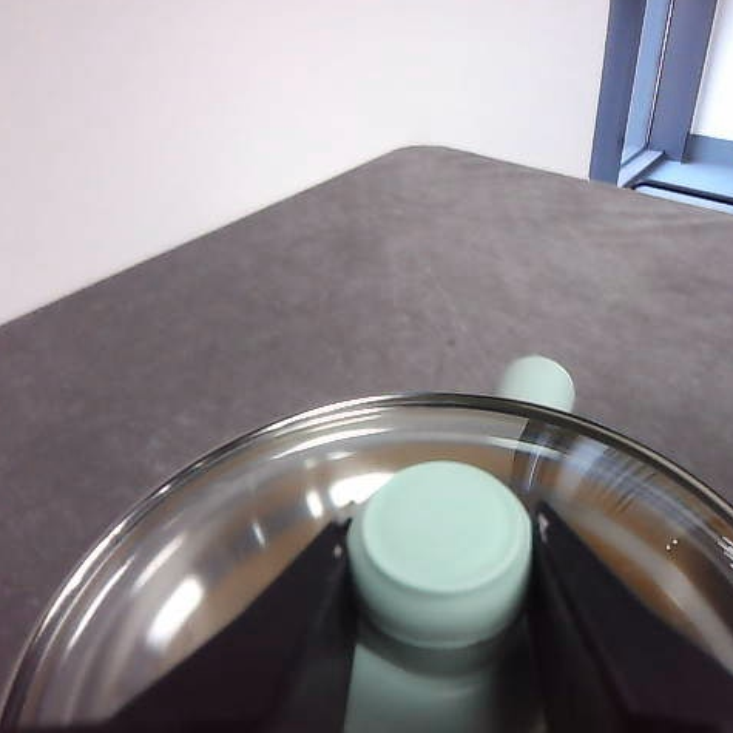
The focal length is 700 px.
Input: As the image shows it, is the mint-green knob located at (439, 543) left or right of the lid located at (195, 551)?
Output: right
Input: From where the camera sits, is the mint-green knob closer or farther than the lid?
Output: closer
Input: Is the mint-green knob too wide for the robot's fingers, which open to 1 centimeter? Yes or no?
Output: yes
